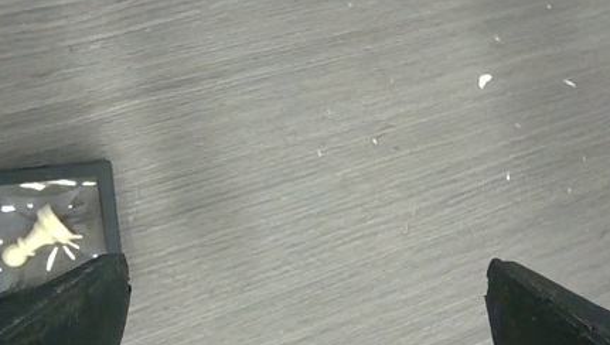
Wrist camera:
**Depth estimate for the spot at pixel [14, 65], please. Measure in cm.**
29.8 cm

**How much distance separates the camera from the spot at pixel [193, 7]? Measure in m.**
0.323 m

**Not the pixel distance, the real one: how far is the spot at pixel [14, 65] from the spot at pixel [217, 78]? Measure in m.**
0.098 m

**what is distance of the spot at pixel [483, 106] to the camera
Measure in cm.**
37.8 cm

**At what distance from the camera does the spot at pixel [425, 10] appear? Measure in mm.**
364 mm

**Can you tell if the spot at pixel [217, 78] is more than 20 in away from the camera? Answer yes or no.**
no

